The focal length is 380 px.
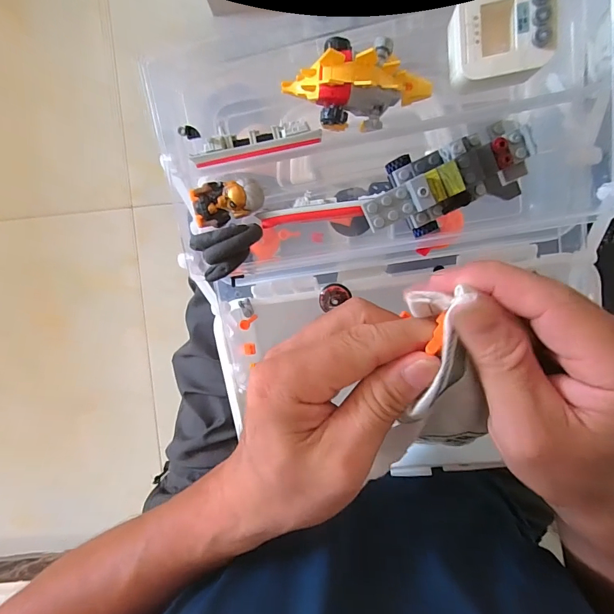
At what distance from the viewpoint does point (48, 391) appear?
1.074 meters

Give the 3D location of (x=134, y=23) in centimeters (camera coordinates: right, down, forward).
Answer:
(-36.9, -60.6, 80.7)

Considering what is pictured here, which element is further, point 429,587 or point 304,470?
point 429,587

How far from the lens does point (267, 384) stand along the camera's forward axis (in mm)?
175

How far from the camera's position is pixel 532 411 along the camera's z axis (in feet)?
0.528

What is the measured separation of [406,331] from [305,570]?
143 mm

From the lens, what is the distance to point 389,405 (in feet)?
0.586

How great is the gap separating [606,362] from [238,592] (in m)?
0.208

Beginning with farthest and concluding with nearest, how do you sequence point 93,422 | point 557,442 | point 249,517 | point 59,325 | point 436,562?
point 93,422
point 59,325
point 436,562
point 249,517
point 557,442

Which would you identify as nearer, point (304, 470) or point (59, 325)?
point (304, 470)

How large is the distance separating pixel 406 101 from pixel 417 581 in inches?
9.95

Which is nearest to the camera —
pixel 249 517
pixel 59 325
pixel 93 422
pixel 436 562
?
pixel 249 517

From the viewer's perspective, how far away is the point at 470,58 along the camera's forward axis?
0.178 metres

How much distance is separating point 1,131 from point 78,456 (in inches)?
39.32

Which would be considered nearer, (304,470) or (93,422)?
(304,470)

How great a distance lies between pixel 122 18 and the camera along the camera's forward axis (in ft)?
2.650

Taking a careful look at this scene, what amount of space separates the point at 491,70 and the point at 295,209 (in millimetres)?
115

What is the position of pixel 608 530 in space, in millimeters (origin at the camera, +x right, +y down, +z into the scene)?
(149, 111, 186)

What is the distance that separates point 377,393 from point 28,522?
4.381 ft

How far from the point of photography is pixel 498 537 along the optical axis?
245mm

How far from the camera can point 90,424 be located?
1.135 m

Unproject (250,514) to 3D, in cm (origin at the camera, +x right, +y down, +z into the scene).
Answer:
(-2.8, 10.4, 18.9)

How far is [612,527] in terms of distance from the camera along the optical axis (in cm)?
18.6
